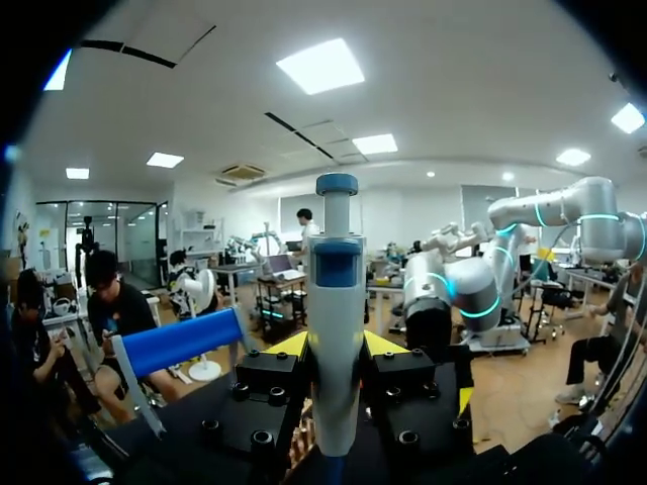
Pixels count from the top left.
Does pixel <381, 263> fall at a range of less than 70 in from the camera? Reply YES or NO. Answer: NO.
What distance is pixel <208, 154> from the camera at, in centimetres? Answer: Around 280.9 cm.
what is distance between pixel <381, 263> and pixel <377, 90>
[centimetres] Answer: Around 317.0 cm.
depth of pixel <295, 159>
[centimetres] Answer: Around 355.4 cm.
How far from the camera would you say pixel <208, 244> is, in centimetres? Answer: Around 442.2 cm.
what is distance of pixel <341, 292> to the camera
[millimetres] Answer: Around 84 mm.
